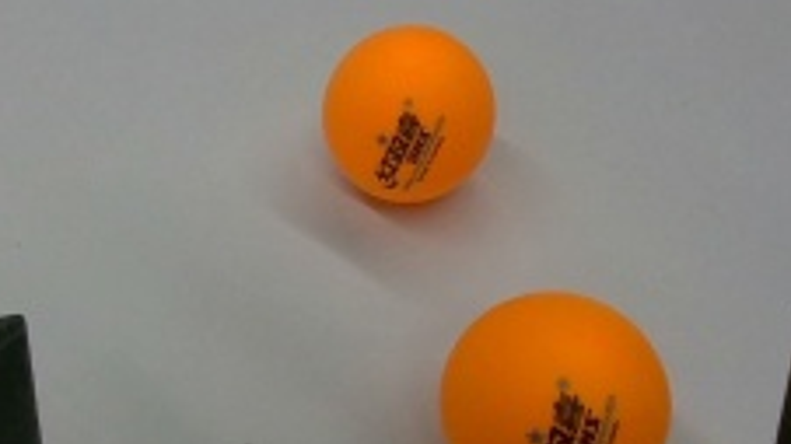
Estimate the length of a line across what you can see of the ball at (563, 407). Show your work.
True span ≈ 3.7 cm
Edges: (442, 407), (670, 407)
Span in the image = 670 - 442 = 228 px
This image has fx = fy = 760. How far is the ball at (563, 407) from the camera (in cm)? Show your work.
Distance = focal length × true span / span in the image = 760 × 3.7 / 228 = 12.3 cm
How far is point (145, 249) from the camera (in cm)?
17.9
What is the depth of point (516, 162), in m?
0.201
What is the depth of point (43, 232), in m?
0.180
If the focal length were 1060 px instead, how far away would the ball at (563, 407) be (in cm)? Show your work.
Distance = focal length × true span / span in the image = 1060 × 3.7 / 228 = 17.2 cm
